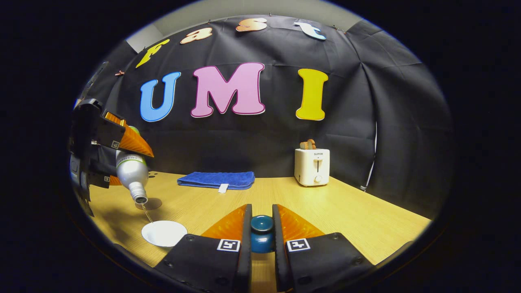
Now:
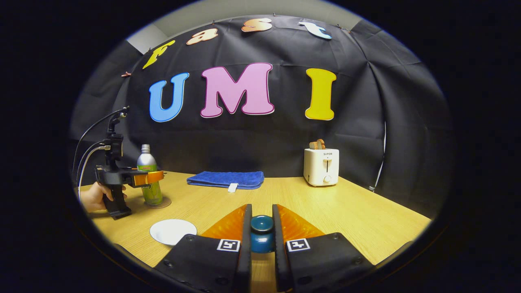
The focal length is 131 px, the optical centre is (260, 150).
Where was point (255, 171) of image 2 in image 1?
[246, 171]
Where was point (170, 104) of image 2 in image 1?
[161, 103]
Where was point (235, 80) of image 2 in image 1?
[226, 80]
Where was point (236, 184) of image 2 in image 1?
[226, 185]
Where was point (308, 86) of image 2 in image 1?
[299, 87]
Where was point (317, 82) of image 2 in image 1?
[308, 82]
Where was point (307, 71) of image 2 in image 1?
[299, 71]
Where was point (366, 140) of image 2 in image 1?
[357, 140]
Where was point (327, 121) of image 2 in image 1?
[318, 122]
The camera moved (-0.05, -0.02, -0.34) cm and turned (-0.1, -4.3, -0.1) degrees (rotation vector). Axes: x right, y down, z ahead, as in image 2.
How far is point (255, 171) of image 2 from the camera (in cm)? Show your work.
Match in image 1: (246, 171)
Lens distortion: small
Corrected for the turn = (246, 171) rotated by (0.1, 4.3, 0.1) degrees = (256, 171)
Disparity in x = 256 - 255 = 1 px, too small to triangulate
Depth ≈ 73.3 cm
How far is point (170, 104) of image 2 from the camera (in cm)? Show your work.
Match in image 1: (161, 103)
Lens distortion: too large to triangulate
Depth ≈ 59.9 cm
